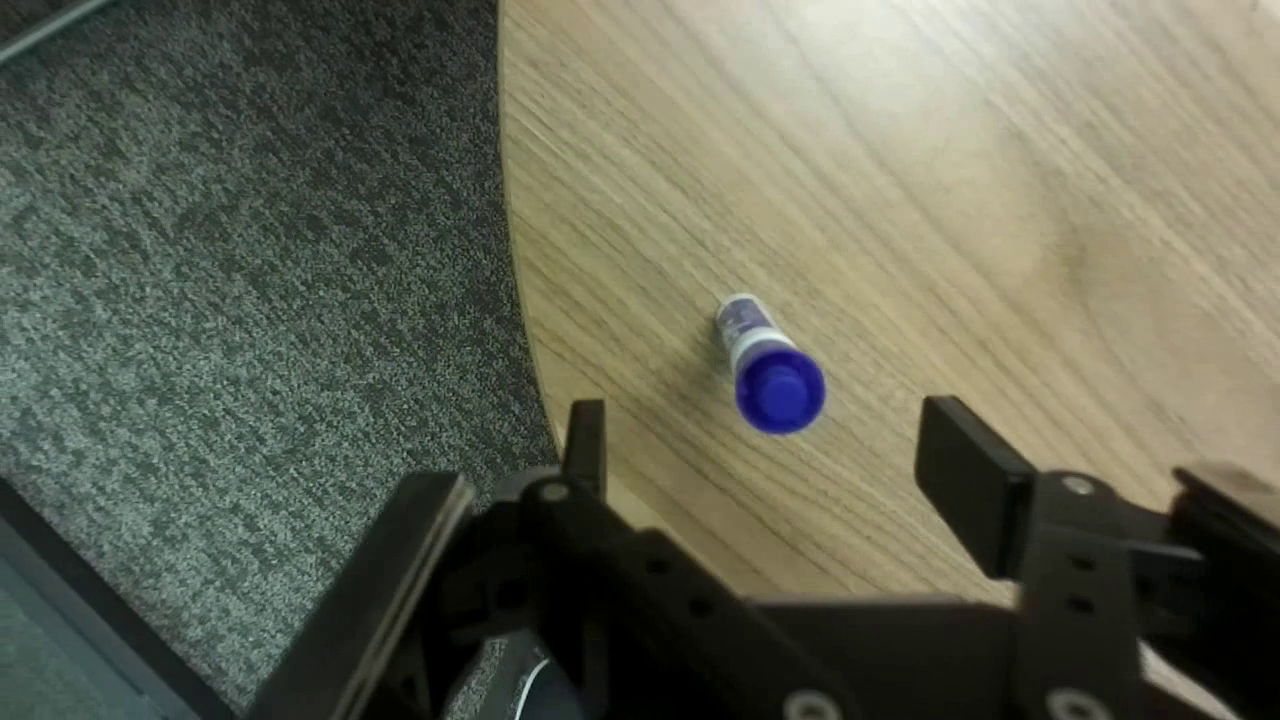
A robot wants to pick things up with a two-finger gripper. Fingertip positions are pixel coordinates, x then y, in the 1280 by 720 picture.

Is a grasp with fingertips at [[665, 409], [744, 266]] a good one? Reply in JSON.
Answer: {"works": false, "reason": "slips"}

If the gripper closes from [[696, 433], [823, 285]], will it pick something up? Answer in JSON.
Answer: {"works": true}

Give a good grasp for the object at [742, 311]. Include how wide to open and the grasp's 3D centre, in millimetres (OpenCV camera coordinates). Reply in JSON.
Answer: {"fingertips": [[694, 392], [841, 328]], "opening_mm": 46, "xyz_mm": [36, 0, 211]}

